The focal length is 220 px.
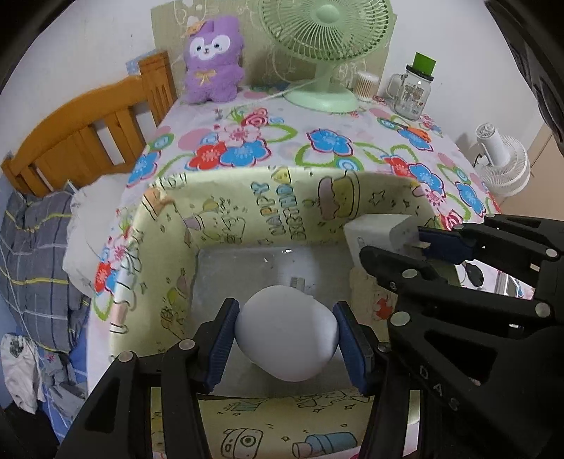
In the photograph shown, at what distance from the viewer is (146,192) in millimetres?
115

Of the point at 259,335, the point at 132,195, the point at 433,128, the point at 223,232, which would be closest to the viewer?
the point at 259,335

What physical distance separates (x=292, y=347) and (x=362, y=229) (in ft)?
0.26

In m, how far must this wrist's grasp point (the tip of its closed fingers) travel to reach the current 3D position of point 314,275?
0.07

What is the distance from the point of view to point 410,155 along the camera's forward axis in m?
0.32

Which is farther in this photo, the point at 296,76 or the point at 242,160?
the point at 296,76

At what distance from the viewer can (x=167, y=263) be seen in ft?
0.44

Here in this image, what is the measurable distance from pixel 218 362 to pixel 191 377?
1.6 cm

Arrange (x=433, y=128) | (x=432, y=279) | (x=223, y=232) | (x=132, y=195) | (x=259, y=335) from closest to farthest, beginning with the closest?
(x=432, y=279)
(x=259, y=335)
(x=223, y=232)
(x=132, y=195)
(x=433, y=128)

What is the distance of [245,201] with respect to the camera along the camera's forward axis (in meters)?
0.14

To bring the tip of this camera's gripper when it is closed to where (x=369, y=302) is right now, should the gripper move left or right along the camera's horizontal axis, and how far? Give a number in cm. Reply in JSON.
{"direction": "right", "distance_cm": 6.5}

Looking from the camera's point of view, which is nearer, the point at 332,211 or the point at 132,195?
the point at 332,211

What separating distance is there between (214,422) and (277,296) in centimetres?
7.6

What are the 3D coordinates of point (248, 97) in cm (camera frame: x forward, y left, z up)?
(39.2, 7.8, 32.7)

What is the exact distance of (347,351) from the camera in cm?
8.5

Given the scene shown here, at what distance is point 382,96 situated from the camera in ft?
1.54

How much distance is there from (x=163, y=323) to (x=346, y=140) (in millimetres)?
350

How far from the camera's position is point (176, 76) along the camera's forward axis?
37.0 centimetres

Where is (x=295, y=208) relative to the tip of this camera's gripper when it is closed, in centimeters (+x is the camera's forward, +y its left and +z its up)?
(2.3, -0.8, 6.2)

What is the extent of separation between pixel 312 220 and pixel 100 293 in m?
0.24

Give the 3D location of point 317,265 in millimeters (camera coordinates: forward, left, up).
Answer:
(196, -30, -17)

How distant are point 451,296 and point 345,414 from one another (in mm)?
75

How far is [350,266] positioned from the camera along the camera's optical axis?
0.647 ft

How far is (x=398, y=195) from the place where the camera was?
0.478ft

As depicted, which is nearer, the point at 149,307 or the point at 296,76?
the point at 149,307

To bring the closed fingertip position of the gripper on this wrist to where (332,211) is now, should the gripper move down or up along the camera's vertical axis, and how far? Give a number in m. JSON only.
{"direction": "up", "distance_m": 0.061}

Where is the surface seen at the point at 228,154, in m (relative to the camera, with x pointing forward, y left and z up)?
(0.284, 0.079, 0.131)
